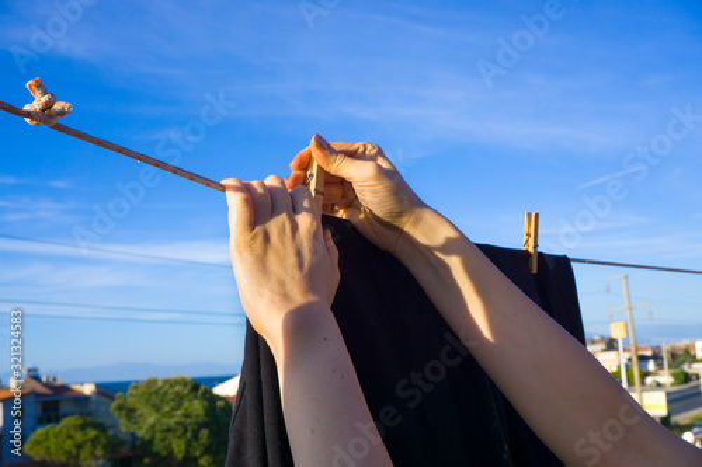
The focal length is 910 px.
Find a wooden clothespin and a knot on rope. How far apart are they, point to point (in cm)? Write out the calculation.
Wooden clothespin: pixel (532, 239), depth ~ 112.5 cm
Knot on rope: pixel (45, 105), depth ~ 68.4 cm
Offset in the image plane ~ 46.7 cm
Depth offset = 112.5 - 68.4 = 44.1 cm
Straight-line distance = sqrt(offset in the image plane**2 + depth offset**2) = sqrt(46.7**2 + 44.1**2) = 64.2 cm
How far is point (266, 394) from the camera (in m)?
0.745
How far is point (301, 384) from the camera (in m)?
0.653
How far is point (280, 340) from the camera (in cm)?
67.4
